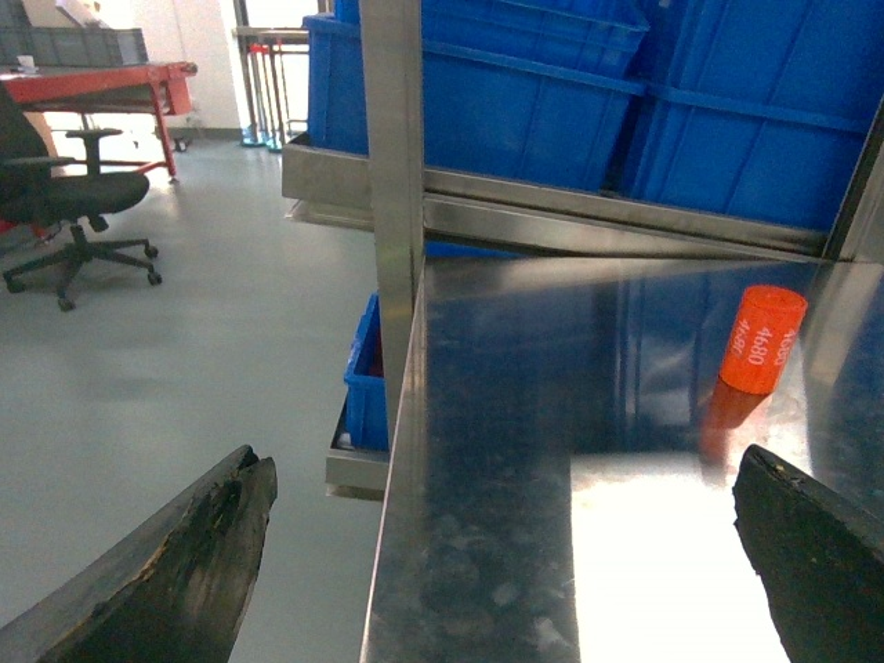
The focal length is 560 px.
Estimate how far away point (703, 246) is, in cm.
76.3
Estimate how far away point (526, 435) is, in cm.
43.8
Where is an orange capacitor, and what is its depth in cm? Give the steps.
Location: (771, 311)
Edge pixels: (745, 392), (780, 287)
Apparent size = √((780 − 745)² + (392 − 287)²) = 111 px
Actual size ≈ 9.4 cm
Depth = focal length × actual size ÷ apparent size = 560 × 9.4 ÷ 111 = 47.4 cm
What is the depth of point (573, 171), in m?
0.835
